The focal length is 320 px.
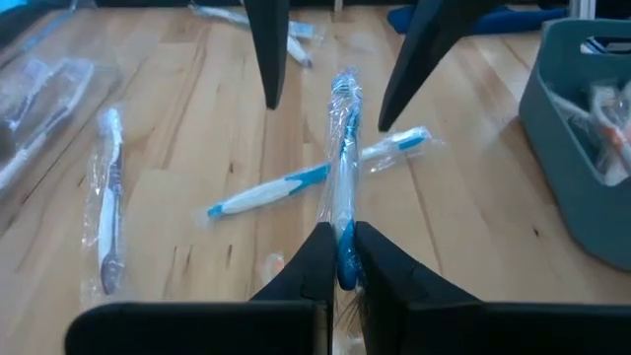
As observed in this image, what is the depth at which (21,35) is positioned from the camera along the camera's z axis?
39.7cm

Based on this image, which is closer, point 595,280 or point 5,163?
point 595,280

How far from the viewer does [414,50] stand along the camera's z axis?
0.131m

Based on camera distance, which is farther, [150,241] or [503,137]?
[503,137]

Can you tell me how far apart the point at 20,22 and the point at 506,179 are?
1.957 feet

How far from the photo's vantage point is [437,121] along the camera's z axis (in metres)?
0.303

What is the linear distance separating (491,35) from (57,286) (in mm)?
519

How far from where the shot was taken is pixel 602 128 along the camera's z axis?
248 millimetres

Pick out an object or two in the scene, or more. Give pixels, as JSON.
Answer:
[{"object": "blue-and-white toothbrush", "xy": [345, 148]}]

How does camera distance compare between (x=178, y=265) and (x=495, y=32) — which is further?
(x=495, y=32)

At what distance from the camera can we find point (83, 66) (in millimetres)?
347

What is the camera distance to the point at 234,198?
232mm

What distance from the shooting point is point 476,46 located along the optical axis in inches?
15.70

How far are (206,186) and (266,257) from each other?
80mm

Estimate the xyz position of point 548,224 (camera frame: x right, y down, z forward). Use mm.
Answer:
(168, 32, 229)

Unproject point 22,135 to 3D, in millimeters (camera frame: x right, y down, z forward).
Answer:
(-254, -39, 272)

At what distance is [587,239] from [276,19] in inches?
9.23

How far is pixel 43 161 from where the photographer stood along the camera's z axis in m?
0.262
